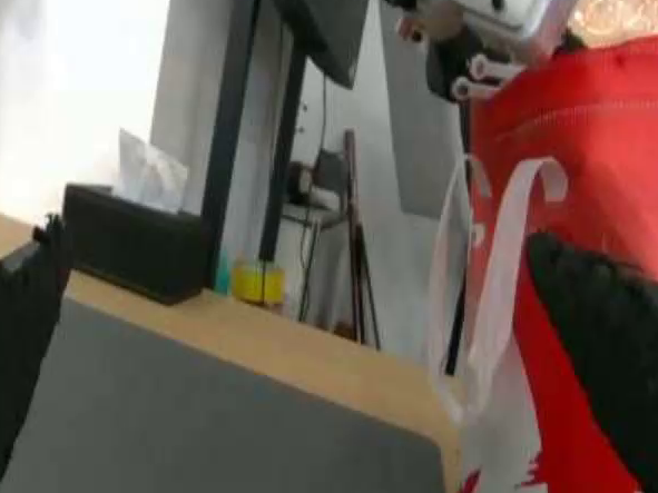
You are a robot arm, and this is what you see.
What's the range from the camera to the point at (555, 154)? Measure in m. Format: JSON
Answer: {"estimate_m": 0.308}
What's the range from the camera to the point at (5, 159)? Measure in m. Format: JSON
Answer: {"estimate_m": 1.047}
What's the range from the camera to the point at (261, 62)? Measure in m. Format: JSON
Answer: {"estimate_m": 1.321}
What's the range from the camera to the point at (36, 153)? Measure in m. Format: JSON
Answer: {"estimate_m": 1.030}
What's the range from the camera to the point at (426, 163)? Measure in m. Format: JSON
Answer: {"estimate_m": 2.000}
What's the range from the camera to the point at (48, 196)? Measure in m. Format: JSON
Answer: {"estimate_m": 1.030}
